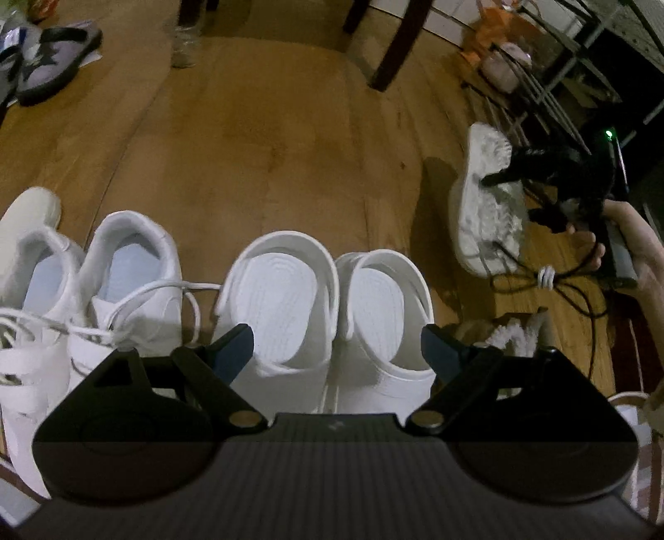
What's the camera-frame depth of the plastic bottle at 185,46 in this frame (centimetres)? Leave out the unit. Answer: 39.2
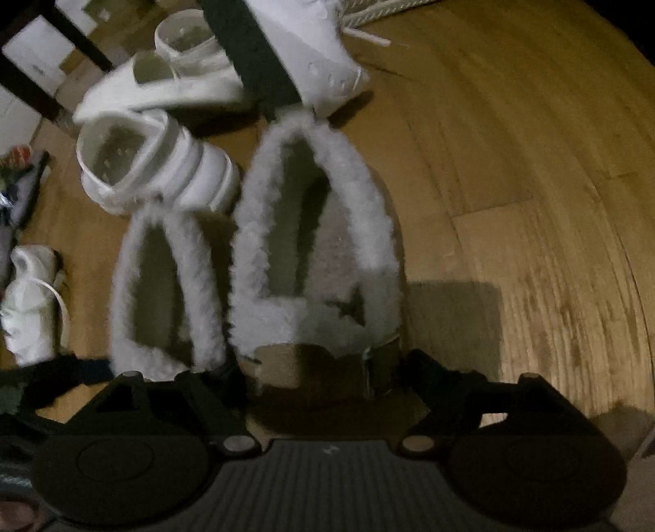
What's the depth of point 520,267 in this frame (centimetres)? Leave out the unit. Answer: 18.3
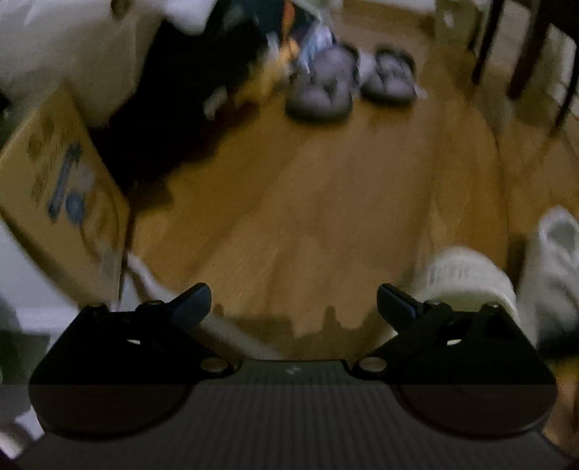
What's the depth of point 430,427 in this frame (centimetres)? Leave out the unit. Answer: 3.9
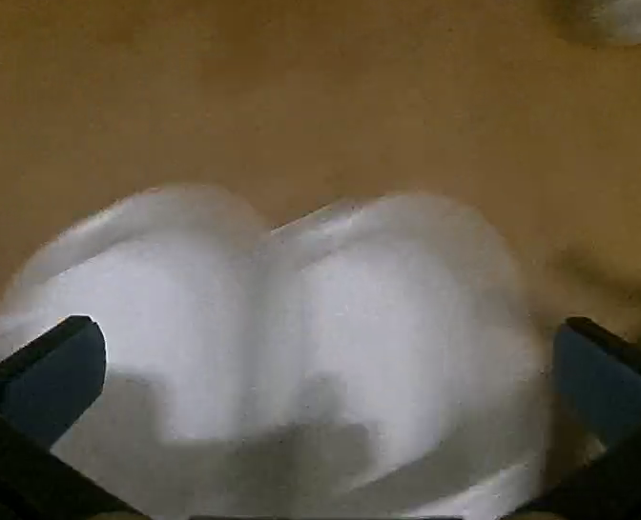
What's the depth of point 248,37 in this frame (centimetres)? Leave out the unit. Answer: 41.4
